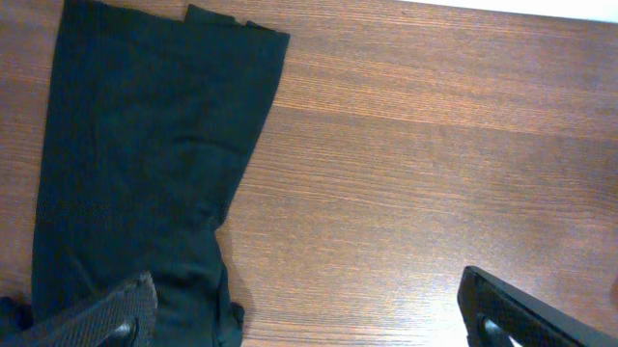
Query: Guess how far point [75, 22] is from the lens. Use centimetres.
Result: 36 centimetres from the camera.
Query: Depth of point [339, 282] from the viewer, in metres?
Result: The camera is 0.36 metres from point [339, 282].
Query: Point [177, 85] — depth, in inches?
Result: The depth is 14 inches.
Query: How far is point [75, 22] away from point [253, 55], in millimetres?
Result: Close to 210 millimetres.
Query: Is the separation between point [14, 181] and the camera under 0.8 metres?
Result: yes
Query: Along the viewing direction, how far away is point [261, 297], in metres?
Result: Approximately 0.35 metres.
